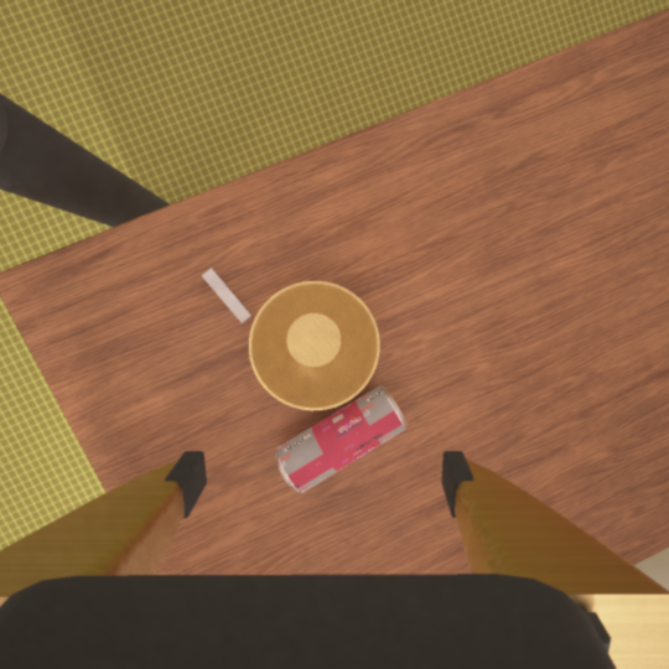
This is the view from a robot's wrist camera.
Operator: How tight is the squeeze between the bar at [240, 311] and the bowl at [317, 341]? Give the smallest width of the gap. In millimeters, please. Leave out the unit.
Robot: 27
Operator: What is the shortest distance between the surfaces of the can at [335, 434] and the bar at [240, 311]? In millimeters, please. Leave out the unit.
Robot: 131
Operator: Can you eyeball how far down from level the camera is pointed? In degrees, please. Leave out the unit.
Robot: 83
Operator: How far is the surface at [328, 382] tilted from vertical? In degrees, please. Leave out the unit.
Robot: 38
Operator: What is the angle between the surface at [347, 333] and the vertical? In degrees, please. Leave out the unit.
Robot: 46
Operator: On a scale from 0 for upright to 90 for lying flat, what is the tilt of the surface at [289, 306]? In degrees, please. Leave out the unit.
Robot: 38
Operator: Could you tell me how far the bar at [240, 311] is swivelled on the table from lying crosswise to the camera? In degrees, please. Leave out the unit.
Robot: 51
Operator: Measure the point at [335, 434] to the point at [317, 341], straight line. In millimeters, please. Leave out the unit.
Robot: 101
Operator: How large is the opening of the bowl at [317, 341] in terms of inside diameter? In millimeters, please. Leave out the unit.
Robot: 119
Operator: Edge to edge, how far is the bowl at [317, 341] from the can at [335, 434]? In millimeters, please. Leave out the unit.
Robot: 19
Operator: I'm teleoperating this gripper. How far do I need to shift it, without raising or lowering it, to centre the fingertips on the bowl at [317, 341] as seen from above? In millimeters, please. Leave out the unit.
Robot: 5
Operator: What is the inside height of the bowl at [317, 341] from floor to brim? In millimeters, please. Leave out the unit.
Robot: 56
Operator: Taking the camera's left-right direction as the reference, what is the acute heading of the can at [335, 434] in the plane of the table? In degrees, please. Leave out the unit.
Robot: 31
